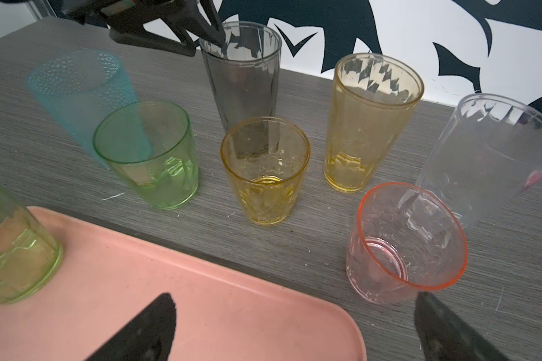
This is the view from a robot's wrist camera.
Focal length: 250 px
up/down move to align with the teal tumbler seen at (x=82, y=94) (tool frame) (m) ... up by 0.04
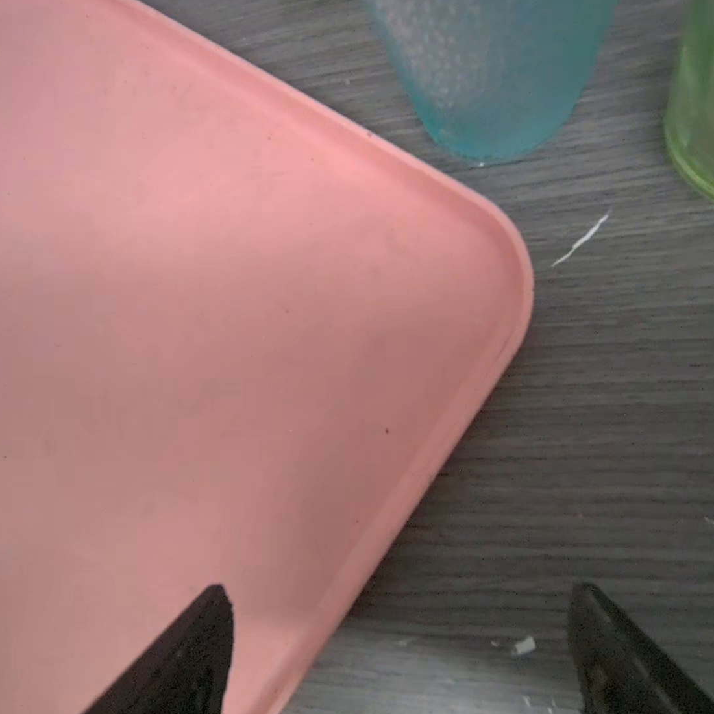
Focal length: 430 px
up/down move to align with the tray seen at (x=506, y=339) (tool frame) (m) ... up by 0.03
